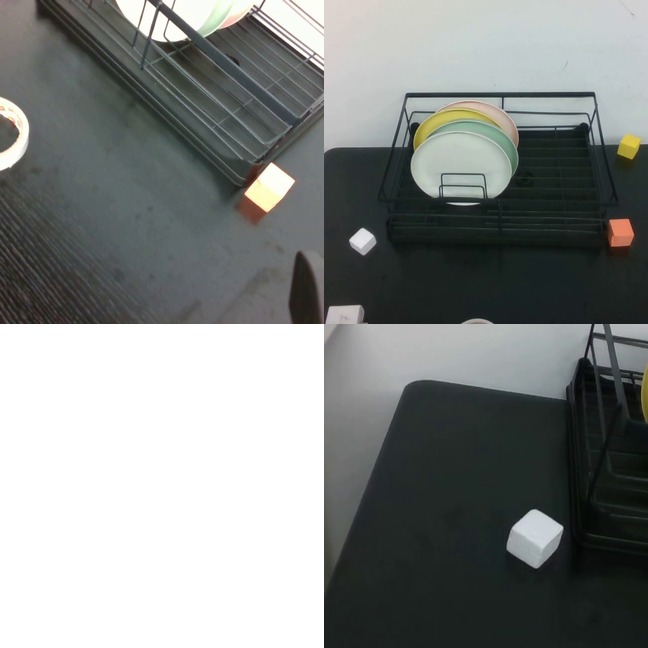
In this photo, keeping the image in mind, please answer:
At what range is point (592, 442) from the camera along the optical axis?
0.587m

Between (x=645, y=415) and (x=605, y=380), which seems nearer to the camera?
(x=645, y=415)

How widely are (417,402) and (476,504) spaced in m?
0.202

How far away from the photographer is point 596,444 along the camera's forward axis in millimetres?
584

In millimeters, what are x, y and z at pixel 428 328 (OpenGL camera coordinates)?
(-73, 203, -695)

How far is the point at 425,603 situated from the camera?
40.9 cm

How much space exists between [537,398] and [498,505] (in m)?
0.237

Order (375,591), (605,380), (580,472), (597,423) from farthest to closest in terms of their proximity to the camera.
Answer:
(605,380), (597,423), (580,472), (375,591)

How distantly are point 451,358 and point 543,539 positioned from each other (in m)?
0.368

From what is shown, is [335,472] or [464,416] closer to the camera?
[464,416]

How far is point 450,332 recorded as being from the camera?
2.283 ft

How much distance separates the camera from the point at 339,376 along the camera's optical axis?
746mm

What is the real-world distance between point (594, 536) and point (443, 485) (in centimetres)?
16.0

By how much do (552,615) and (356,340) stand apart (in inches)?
18.66

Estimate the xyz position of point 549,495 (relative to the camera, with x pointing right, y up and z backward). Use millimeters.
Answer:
(64, -10, -531)

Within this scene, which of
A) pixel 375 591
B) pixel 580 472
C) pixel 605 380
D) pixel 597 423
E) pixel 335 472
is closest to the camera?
pixel 375 591

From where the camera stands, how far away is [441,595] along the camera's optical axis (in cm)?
41.6

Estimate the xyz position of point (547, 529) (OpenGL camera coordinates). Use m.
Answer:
(0.052, -0.037, -0.443)

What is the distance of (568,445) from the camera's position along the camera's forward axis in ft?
2.007

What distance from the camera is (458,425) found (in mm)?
620

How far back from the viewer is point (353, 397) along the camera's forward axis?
30.12 inches

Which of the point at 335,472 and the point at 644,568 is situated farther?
the point at 335,472

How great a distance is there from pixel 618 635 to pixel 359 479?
0.560 meters
